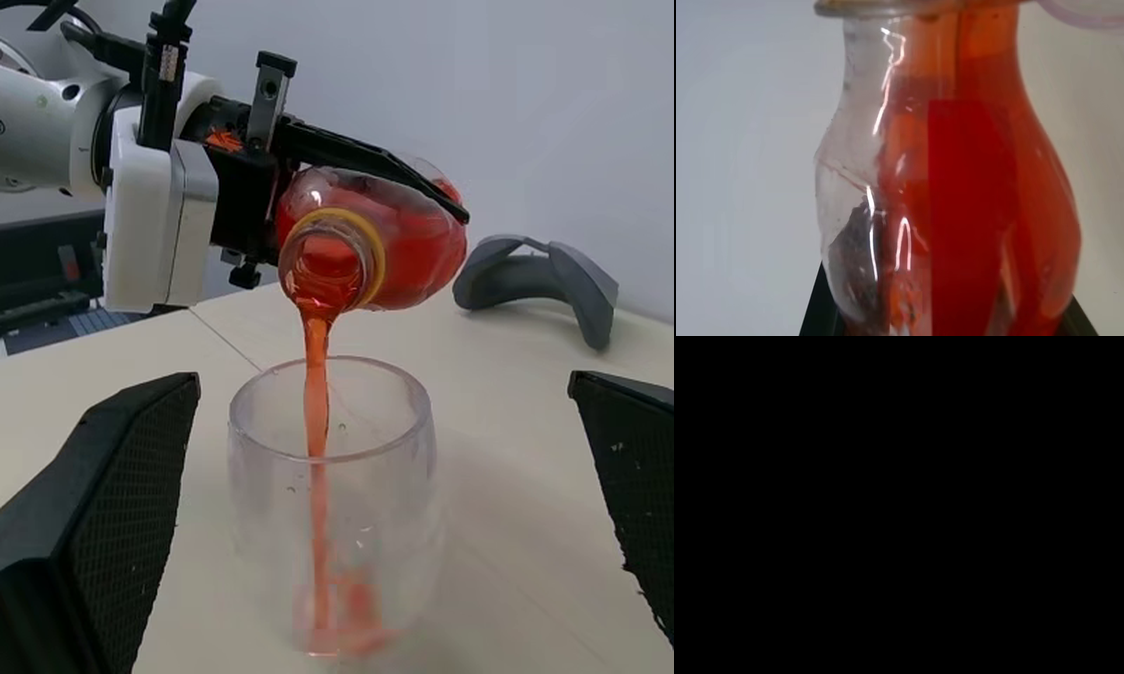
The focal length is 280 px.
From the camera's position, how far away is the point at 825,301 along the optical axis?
0.059 meters

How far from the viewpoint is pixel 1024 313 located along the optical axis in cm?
5.8

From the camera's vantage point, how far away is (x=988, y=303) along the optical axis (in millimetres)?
58

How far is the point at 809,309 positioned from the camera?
0.199ft

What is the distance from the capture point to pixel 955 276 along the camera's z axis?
0.216 ft

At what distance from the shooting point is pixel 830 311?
0.057 meters

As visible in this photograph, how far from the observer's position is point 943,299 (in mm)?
61
